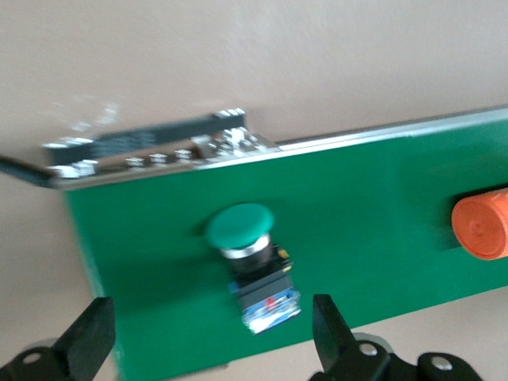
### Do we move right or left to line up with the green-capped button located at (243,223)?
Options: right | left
right

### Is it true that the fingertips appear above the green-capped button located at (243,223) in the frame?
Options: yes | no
no

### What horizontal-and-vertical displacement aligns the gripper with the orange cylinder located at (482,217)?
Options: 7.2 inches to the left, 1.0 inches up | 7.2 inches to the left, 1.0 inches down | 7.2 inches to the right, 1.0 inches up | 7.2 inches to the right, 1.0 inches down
7.2 inches to the right, 1.0 inches up

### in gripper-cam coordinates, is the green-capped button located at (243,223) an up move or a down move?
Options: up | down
up

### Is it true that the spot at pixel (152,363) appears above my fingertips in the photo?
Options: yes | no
no

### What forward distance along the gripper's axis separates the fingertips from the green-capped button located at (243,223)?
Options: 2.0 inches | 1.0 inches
2.0 inches

